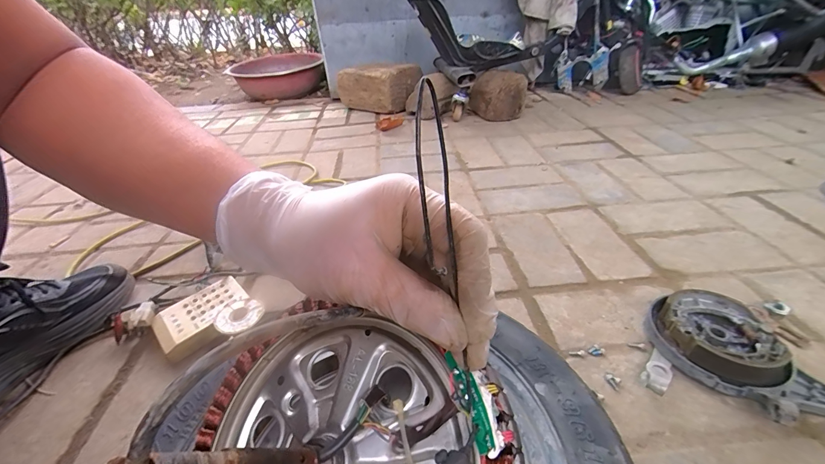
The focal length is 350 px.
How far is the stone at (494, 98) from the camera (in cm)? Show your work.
Endpoints: (469, 95), (526, 95)
Actual span: about 17.1 cm
Span in pixels = 526 - 469 = 57 px
Distance from the camera = focal length * actual span / span in pixels = 350 * 17.1 / 57 = 105.0 cm
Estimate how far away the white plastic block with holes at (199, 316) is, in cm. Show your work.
Endpoints: (158, 343), (244, 290)
Actual span: about 13.2 cm
Span in pixels = sqrt((244 - 158)^2 + (343 - 290)^2) = 101 px
Distance from the camera = focal length * actual span / span in pixels = 350 * 13.2 / 101 = 45.7 cm
